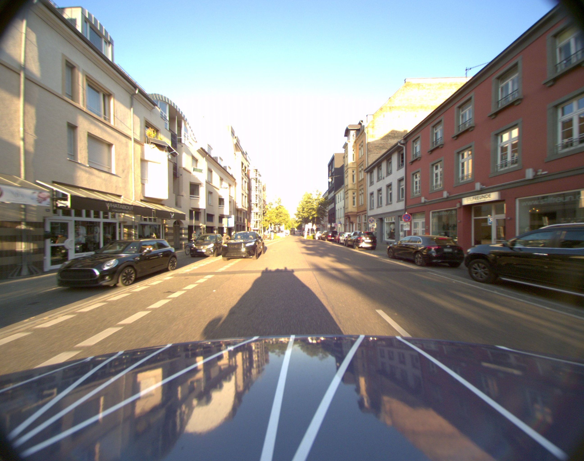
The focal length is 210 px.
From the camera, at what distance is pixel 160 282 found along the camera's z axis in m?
7.46

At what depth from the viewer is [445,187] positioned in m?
13.5

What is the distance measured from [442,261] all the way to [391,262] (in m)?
2.72

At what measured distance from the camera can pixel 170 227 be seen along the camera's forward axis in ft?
54.8

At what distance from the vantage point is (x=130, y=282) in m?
6.54

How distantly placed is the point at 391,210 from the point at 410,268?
522 inches

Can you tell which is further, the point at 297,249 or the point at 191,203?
the point at 191,203

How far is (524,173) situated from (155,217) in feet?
70.5

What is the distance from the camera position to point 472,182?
1149cm

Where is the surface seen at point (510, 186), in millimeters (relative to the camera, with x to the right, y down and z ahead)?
(9979, -2134, 9410)

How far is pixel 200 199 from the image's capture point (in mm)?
20840

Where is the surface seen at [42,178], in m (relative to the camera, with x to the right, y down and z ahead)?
(-9.85, -2.13, 8.06)

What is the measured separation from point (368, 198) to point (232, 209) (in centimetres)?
2125

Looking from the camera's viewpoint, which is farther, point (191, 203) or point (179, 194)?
point (191, 203)

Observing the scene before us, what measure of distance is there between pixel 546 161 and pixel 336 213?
130 ft

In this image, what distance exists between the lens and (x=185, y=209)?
19025 mm

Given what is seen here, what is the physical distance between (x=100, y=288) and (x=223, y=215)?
2402 centimetres

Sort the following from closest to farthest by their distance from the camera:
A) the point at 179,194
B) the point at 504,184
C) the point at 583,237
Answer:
the point at 583,237 → the point at 504,184 → the point at 179,194

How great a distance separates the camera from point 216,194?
87.9ft

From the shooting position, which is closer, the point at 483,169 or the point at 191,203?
the point at 483,169

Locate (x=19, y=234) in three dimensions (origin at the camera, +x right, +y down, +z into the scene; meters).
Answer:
(-9.72, 0.05, 7.29)

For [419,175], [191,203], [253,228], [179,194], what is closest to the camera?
[419,175]

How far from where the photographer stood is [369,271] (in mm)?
8503
